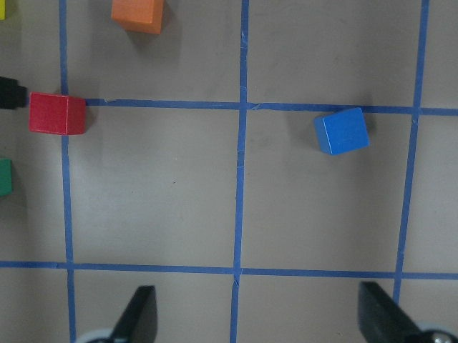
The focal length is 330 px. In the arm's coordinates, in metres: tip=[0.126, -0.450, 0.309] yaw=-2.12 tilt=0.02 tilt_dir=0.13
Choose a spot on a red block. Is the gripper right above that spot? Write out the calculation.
Red block: pixel (56, 114)
Where the gripper would land: (243, 196)
Offset right in the image ≈ -0.230 m
Offset up in the image ≈ 0.114 m
Image right, in the arm's axes = (cos(yaw), sin(yaw)) = (cos(-2.12), sin(-2.12)) = (-0.522, -0.853)
Image up, in the arm's axes = (-sin(yaw), cos(yaw)) = (0.853, -0.522)
Move = offset right * image right + offset up * image up = -0.230 * (-0.522, -0.853) + 0.114 * (0.853, -0.522) = (0.217, 0.137) m
Target = tip + move = (0.126, -0.450) + (0.217, 0.137) = (0.343, -0.313) m
Length of the move = sqrt(0.217^2 + 0.137^2) = 0.257 m
Lined up (within 0.02 m)? 0.257 >= 0.02, so no
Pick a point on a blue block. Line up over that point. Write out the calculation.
Blue block: pixel (340, 130)
Where the gripper would land: (243, 196)
Offset right in the image ≈ 0.122 m
Offset up in the image ≈ 0.089 m
Image right, in the arm's axes = (cos(yaw), sin(yaw)) = (cos(-2.12), sin(-2.12)) = (-0.522, -0.853)
Image up, in the arm's axes = (-sin(yaw), cos(yaw)) = (0.853, -0.522)
Move = offset right * image right + offset up * image up = 0.122 * (-0.522, -0.853) + 0.089 * (0.853, -0.522) = (0.012, -0.151) m
Target = tip + move = (0.126, -0.450) + (0.012, -0.151) = (0.138, -0.601) m
Length of the move = sqrt(0.012^2 + (-0.151)^2) = 0.151 m
Lined up before the move (within 0.02 m)? 0.151 >= 0.02, so no
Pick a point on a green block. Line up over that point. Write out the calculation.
Green block: pixel (5, 163)
Where the gripper would land: (243, 196)
Offset right in the image ≈ -0.328 m
Offset up in the image ≈ 0.051 m
Image right, in the arm's axes = (cos(yaw), sin(yaw)) = (cos(-2.12), sin(-2.12)) = (-0.522, -0.853)
Image up, in the arm's axes = (-sin(yaw), cos(yaw)) = (0.853, -0.522)
Move = offset right * image right + offset up * image up = -0.328 * (-0.522, -0.853) + 0.051 * (0.853, -0.522) = (0.215, 0.253) m
Target = tip + move = (0.126, -0.450) + (0.215, 0.253) = (0.341, -0.197) m
Length of the move = sqrt(0.215^2 + 0.253^2) = 0.332 m
Lined up before the move (within 0.02 m)? 0.332 >= 0.02, so no
